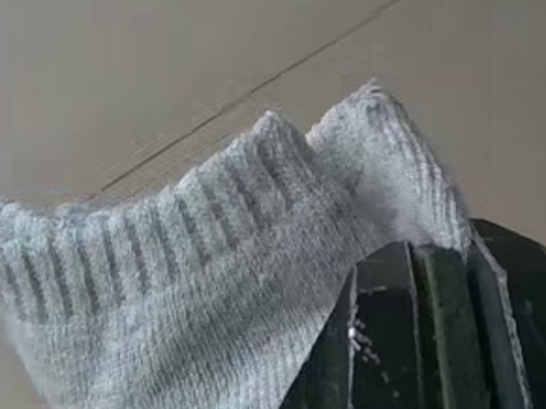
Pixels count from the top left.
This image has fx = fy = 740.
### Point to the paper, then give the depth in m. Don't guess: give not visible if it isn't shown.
not visible

### Give a pixel on a cuff, and its distance along the optical axis in m. Don't guess: give not visible if it isn't shown.
(203,244), 0.11 m

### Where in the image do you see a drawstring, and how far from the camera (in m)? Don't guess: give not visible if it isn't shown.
not visible

